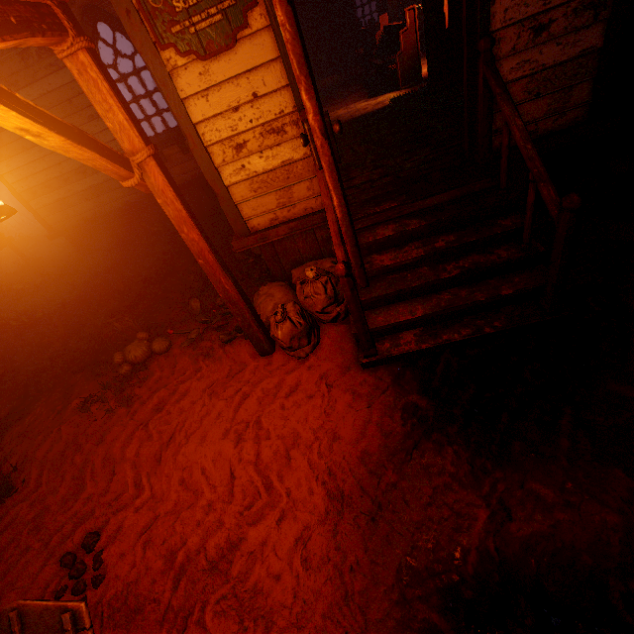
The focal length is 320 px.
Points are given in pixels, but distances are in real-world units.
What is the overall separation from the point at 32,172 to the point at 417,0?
14976 mm

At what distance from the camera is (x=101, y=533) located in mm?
2748

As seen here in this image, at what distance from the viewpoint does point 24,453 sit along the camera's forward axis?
385 cm

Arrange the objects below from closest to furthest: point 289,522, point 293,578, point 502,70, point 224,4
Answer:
point 293,578
point 289,522
point 224,4
point 502,70

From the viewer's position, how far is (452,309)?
116 inches

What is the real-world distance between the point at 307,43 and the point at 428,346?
1578 centimetres

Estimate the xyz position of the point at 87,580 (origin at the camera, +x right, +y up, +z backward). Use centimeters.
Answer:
(-182, -208, -251)

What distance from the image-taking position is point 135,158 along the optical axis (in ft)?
7.46

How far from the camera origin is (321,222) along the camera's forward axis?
3.76 m

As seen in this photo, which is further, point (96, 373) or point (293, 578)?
point (96, 373)

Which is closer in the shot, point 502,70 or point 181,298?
point 502,70

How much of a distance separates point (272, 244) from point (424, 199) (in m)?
1.93

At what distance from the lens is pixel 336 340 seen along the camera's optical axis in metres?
3.53

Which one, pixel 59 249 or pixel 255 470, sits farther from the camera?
pixel 59 249

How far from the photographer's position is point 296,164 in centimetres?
344

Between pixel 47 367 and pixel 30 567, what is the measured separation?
339 centimetres

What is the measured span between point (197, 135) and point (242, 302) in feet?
5.73

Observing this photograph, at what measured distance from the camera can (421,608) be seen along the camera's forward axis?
1.81 meters

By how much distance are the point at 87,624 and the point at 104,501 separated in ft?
4.90

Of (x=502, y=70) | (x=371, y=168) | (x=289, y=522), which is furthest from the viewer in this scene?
(x=371, y=168)

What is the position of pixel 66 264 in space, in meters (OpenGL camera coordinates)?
(-6.88, 1.43, -8.72)

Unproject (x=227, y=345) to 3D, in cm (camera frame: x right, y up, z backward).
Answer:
(-115, -36, -406)

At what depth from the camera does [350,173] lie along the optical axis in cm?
439
